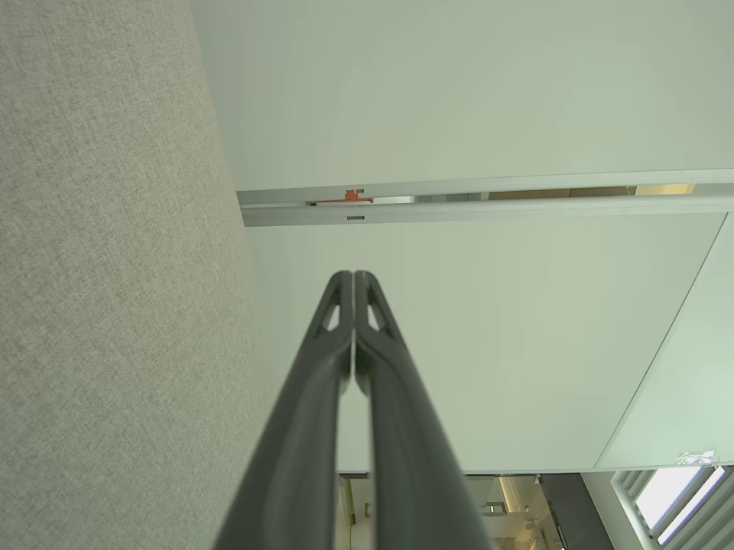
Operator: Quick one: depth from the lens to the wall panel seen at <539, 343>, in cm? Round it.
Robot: 94 cm.
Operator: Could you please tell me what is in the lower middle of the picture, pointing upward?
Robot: A pair of grey gripper fingers
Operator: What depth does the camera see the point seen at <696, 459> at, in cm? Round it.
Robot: 118 cm.
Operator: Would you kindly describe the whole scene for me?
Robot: The view appears to be turned on its side, with a grey, fabric-like surface filling the left and large pale, greenish-white panels on the right. A narrow gap between panels shows something orange-red, and a room with bright light shows at the lower right. Two grey gripper fingers reach up from the bottom edge.
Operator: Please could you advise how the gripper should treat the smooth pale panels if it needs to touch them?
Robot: Touch lightly and avoid scratching them
